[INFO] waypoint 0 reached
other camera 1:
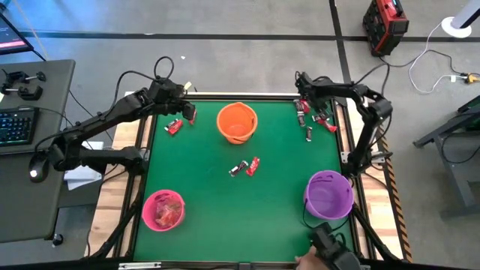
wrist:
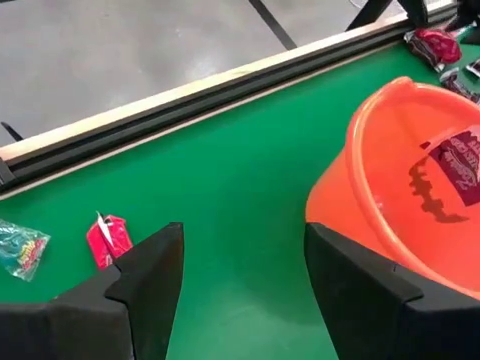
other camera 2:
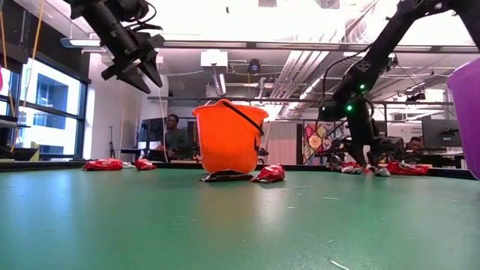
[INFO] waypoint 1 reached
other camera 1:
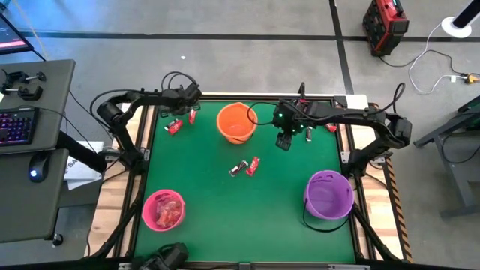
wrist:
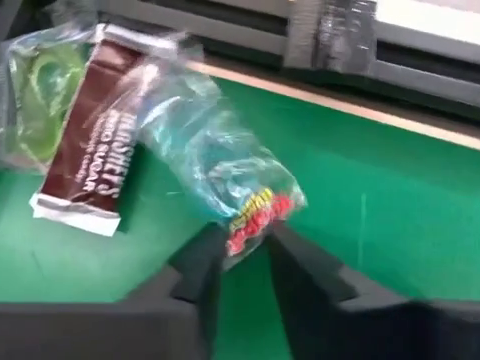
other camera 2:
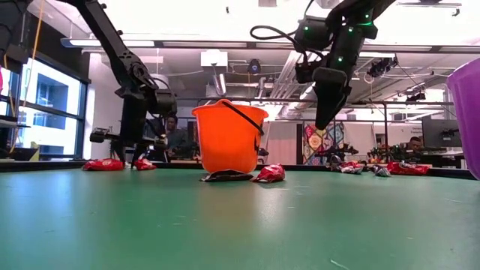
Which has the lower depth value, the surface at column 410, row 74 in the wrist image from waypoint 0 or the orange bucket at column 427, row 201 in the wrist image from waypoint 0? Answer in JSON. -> {"result": "orange bucket at column 427, row 201 in the wrist image from waypoint 0"}
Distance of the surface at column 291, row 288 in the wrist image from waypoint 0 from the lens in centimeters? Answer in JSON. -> {"result_cm": 31}
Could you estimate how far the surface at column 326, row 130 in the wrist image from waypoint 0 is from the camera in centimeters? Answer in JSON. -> {"result_cm": 40}
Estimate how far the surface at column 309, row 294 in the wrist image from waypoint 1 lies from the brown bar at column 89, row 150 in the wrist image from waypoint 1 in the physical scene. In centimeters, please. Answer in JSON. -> {"result_cm": 8}
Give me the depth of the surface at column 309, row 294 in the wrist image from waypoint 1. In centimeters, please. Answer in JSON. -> {"result_cm": 7}
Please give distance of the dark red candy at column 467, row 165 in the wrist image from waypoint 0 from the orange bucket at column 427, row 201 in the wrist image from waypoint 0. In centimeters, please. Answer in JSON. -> {"result_cm": 5}
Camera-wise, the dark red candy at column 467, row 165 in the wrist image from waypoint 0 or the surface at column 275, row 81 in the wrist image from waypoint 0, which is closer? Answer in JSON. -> {"result": "dark red candy at column 467, row 165 in the wrist image from waypoint 0"}
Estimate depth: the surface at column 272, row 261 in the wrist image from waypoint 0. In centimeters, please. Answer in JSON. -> {"result_cm": 31}
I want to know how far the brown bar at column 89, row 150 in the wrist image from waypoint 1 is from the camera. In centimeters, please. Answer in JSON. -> {"result_cm": 10}
